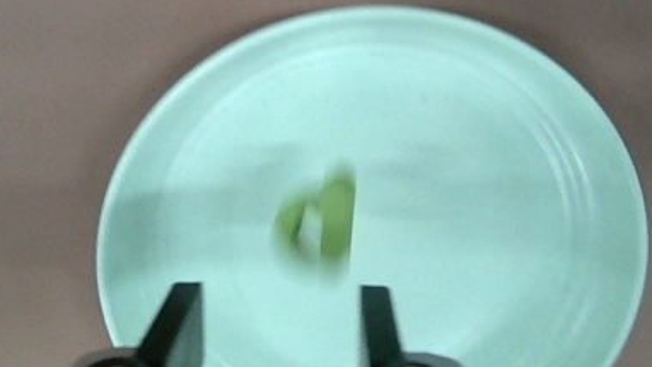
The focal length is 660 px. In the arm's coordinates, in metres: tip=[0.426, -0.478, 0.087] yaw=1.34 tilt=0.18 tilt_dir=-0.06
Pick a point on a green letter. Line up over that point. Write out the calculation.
Green letter: pixel (320, 221)
Spot straight below the gripper: (286, 194)
Offset right in the image ≈ 0.012 m
Offset up in the image ≈ -0.012 m
Image right, in the arm's axes = (cos(yaw), sin(yaw)) = (cos(1.34), sin(1.34)) = (0.229, 0.973)
Image up, in the arm's axes = (-sin(yaw), cos(yaw)) = (-0.973, 0.229)
Move = offset right × image right + offset up × image up = 0.012 × (0.229, 0.973) + (-0.012) × (-0.973, 0.229) = (0.014, 0.009) m
Target = tip + move = (0.426, -0.478) + (0.014, 0.009) = (0.440, -0.469) m
Length of the move = √(0.014² + 0.009²) = 0.017 m
Lined up before the move (within 0.02 m)? 0.017 < 0.02, so yes
